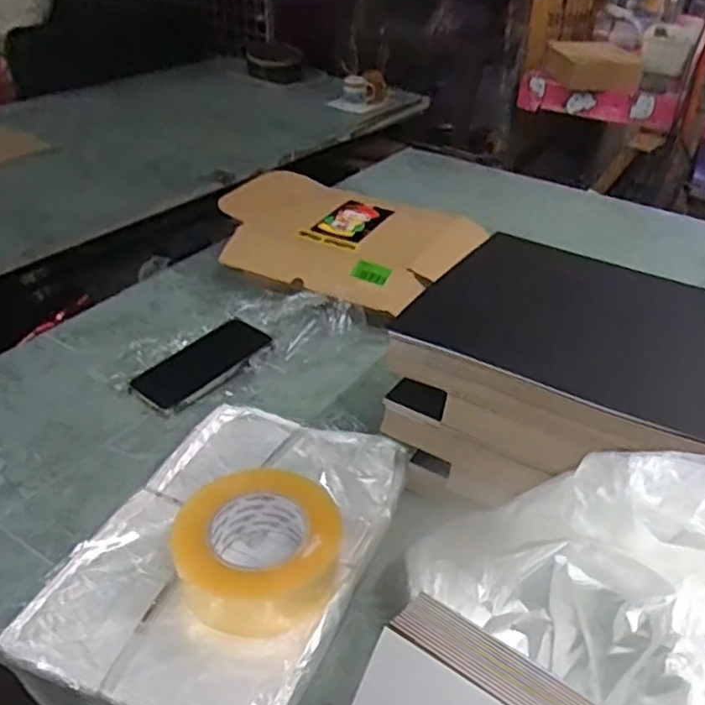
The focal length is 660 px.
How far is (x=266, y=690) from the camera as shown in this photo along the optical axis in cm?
45.5

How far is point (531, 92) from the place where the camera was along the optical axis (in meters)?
2.259

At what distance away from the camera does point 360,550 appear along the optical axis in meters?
0.565

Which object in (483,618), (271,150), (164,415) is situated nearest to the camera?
(483,618)

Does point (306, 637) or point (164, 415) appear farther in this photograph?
point (164, 415)

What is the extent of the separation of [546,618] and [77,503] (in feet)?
1.521

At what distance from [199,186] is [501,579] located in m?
1.516

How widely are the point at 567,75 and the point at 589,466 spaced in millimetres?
2015

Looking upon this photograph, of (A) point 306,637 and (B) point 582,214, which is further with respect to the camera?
(B) point 582,214

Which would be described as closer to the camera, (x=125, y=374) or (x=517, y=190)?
(x=125, y=374)

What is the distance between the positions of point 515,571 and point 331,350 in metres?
0.432

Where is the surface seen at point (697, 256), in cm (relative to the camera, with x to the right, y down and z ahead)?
(58.7, -16.0, 112.6)

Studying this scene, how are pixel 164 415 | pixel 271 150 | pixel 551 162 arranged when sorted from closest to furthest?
pixel 164 415 < pixel 271 150 < pixel 551 162

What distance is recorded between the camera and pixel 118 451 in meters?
0.715

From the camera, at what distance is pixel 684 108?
1.961 m

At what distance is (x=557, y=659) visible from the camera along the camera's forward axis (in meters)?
0.451

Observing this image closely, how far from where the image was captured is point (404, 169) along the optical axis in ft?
4.527

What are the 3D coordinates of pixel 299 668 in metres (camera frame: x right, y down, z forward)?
(-0.040, 0.235, 0.466)

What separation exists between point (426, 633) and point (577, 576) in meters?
0.168

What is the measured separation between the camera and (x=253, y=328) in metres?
0.861

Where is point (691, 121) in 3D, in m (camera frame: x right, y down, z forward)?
(0.982, -0.659, 1.961)

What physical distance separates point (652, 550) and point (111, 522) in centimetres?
45.3

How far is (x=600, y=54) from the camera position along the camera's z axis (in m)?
2.098
